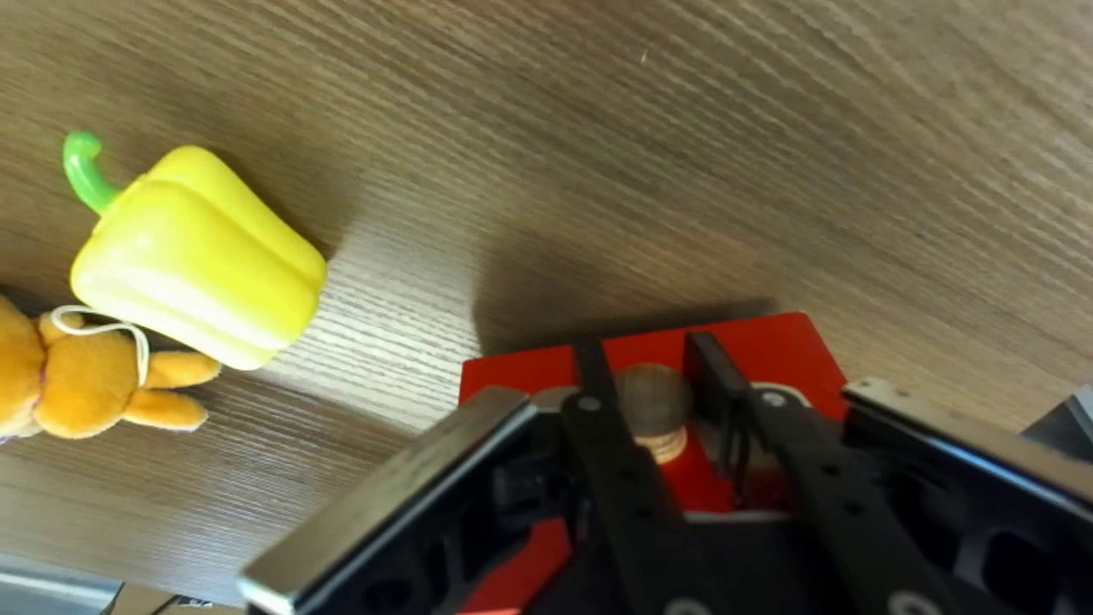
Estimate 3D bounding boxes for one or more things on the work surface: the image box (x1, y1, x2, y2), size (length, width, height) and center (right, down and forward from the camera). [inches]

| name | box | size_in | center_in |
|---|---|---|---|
| yellow toy bell pepper | [64, 132, 326, 370] | [2.8, 1.5, 1.9] | [-3.9, -0.8, 7.1] |

